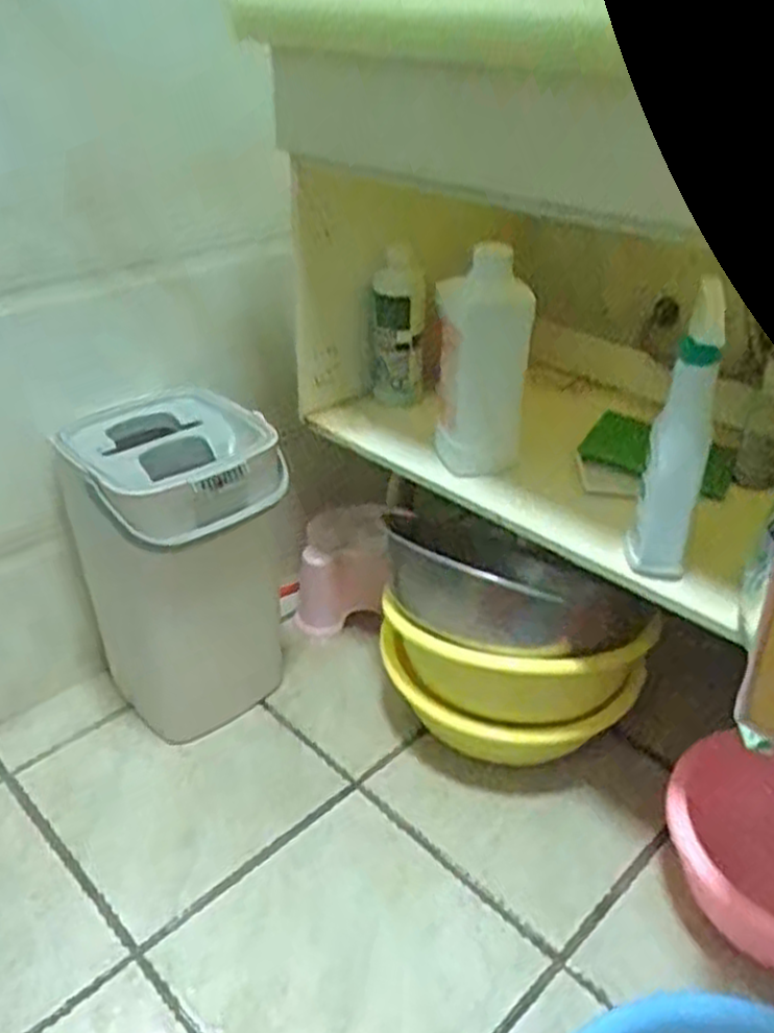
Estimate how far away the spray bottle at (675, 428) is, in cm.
68.8
